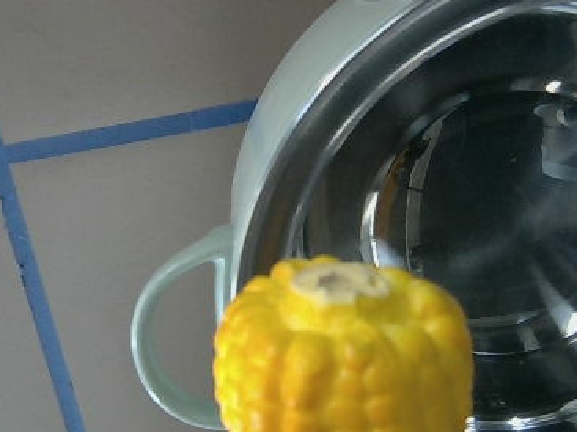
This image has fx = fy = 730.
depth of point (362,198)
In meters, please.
Roughly 0.332 meters.
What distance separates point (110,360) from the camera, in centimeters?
Maybe 39.3 centimeters.
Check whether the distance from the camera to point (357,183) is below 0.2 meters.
No
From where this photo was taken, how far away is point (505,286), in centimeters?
It's 35.2 centimeters away.
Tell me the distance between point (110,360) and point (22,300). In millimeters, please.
Close to 56 millimeters.
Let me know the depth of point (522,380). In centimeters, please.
Point (522,380) sits about 34.2 centimeters away.
